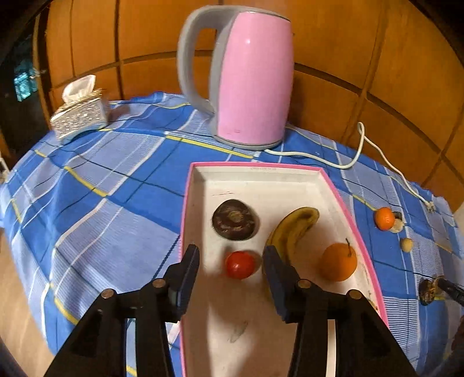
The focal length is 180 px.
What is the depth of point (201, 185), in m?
0.227
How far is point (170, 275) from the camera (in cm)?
9.0
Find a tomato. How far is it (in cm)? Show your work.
Position in the image: (240, 264)
Endpoints: (240, 250), (240, 279)
Size in pixels = 279 - 250 = 29 px
Physical size ~ 2.5 cm
Distance = focal length * physical size / size in pixels = 180 * 2.5 / 29 = 15.5 cm
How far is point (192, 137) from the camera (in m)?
0.298
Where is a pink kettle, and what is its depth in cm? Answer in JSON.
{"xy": [249, 78], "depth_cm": 20.4}
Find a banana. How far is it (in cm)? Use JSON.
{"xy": [293, 229], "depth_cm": 16.5}
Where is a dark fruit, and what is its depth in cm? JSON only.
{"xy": [235, 219], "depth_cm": 17.1}
